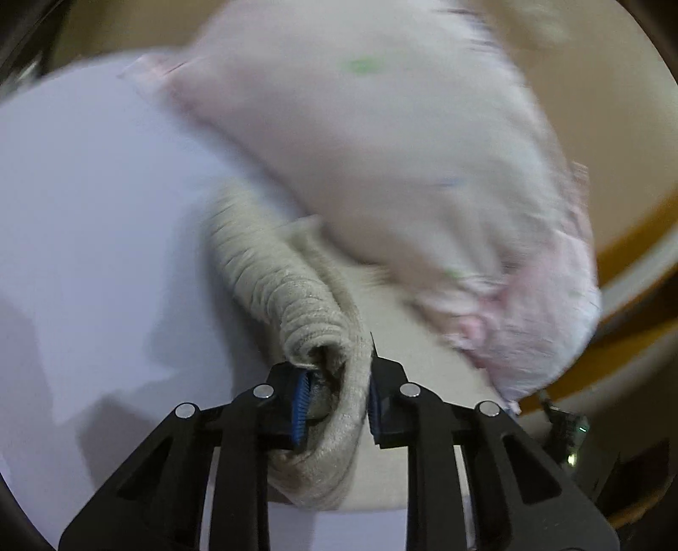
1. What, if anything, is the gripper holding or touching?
The gripper is holding a piece of cream-colored, ribbed fabric.
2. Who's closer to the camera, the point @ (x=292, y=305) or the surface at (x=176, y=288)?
the point @ (x=292, y=305)
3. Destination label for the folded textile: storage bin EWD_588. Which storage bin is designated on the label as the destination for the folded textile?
The designated destination is storage bin EWD_588.
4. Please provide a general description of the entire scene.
A black two-fingered gripper is holding a piece of cream-colored, ribbed fabric above a pale lavender surface that resembles a bed. A large white and pink pillow-like object lies behind the fabric. Much of the background is blurred, with beige and brown areas visible at the right.
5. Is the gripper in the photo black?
Yes, it is.
